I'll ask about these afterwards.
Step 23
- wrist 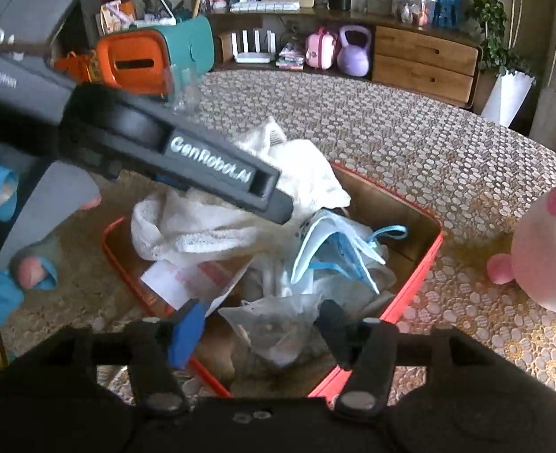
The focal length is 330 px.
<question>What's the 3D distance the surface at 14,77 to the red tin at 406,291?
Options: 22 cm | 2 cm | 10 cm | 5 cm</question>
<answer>22 cm</answer>
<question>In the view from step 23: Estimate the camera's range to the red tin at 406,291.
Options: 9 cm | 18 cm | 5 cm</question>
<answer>18 cm</answer>
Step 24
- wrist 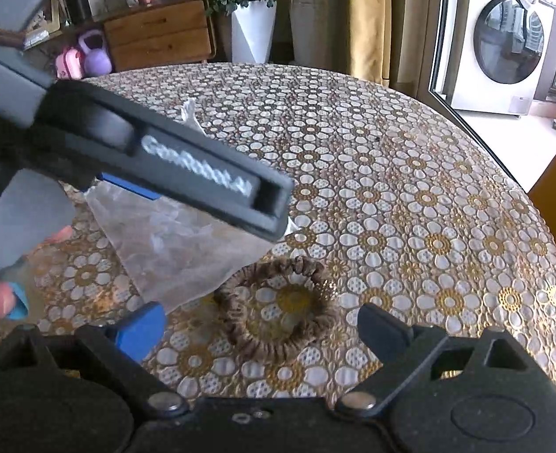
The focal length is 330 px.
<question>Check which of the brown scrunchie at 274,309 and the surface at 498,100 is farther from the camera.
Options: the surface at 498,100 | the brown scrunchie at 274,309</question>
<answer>the surface at 498,100</answer>
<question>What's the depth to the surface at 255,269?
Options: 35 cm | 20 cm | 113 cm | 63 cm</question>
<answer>20 cm</answer>
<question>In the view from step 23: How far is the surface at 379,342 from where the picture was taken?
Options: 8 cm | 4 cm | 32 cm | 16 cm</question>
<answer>8 cm</answer>
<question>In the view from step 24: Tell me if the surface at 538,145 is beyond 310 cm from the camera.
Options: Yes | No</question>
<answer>No</answer>
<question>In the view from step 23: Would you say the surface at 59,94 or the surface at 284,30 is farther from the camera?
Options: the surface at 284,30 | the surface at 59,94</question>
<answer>the surface at 284,30</answer>
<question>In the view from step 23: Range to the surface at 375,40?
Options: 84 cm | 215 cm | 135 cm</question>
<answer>135 cm</answer>
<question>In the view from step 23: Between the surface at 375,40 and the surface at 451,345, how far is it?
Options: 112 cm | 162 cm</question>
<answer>162 cm</answer>
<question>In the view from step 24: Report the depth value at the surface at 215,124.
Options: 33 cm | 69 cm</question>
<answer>33 cm</answer>
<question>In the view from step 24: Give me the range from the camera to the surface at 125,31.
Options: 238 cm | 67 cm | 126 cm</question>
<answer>126 cm</answer>
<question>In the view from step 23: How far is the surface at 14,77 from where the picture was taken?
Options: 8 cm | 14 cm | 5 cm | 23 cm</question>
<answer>8 cm</answer>
